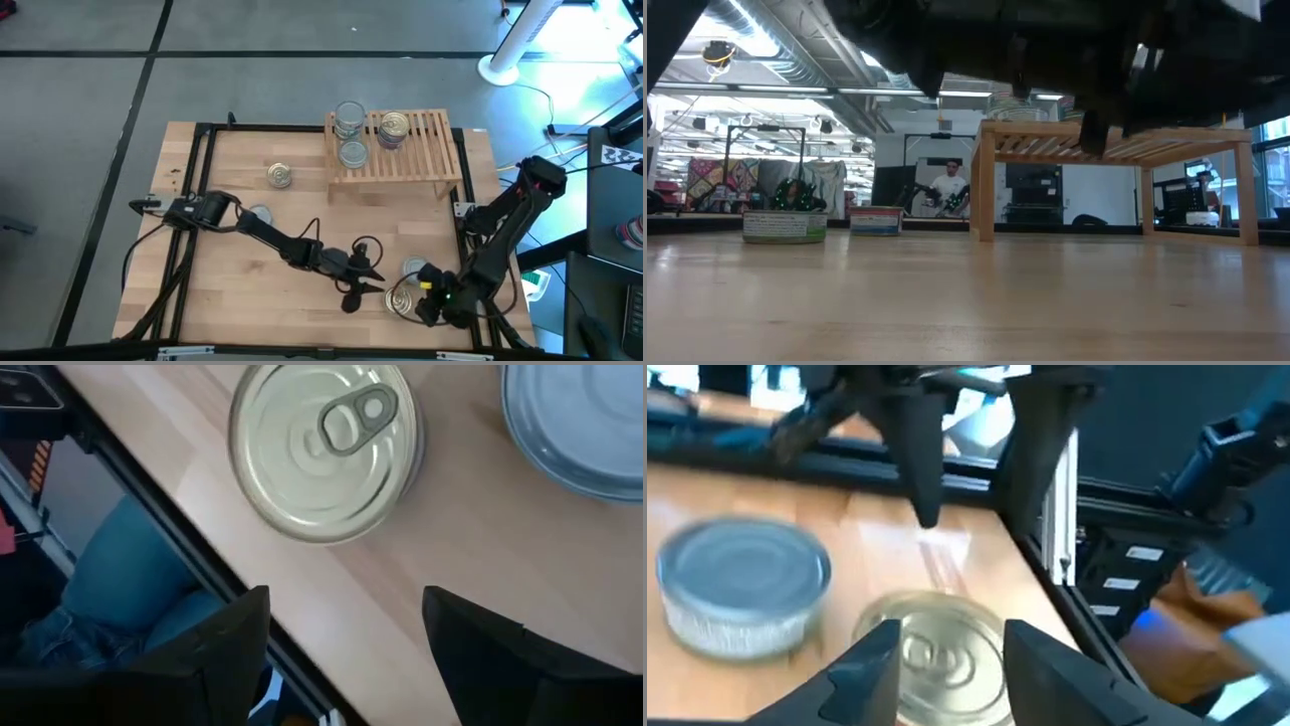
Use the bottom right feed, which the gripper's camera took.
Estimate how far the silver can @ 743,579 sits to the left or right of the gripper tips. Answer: 9cm to the left.
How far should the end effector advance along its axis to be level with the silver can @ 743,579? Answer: 10cm.
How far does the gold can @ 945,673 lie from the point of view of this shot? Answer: 18cm.
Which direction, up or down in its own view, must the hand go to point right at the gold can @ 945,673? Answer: Down.
